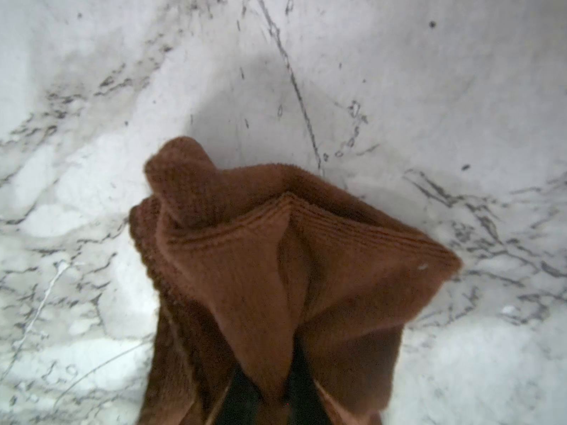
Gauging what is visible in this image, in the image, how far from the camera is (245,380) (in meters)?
0.07

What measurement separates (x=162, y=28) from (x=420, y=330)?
142 mm

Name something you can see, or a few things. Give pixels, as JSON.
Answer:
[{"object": "bunched cloth", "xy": [272, 258]}]

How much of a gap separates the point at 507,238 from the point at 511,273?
13 millimetres

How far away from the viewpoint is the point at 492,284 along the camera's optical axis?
0.311 feet

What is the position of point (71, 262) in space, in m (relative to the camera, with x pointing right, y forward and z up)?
(-0.090, 0.097, -0.020)

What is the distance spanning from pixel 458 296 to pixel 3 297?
193mm

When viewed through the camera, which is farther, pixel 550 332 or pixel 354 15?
pixel 550 332

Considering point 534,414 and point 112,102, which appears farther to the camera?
point 534,414

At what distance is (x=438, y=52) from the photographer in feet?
0.26

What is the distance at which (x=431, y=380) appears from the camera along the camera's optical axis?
0.10m

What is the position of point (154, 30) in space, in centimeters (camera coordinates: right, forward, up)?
(-4.4, 7.7, 5.7)

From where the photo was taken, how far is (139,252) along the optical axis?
9.3cm

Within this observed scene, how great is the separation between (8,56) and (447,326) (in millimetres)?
190

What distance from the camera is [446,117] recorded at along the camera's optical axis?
0.270 ft

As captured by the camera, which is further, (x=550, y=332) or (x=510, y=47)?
(x=550, y=332)

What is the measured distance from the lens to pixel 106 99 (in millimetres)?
82

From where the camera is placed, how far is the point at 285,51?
7.8cm
